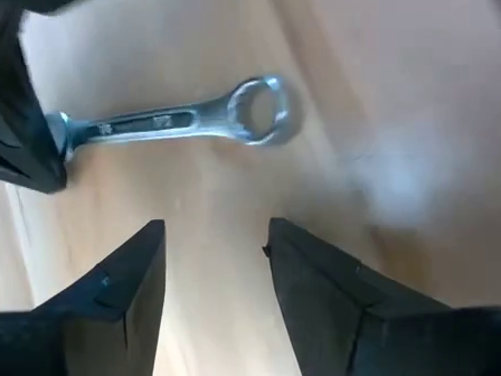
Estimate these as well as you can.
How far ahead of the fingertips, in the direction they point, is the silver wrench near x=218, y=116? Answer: roughly 0.024 metres
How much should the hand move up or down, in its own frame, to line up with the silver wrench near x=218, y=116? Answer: 0.031 metres up
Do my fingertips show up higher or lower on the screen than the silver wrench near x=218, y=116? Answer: lower
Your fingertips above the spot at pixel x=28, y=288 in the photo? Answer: yes
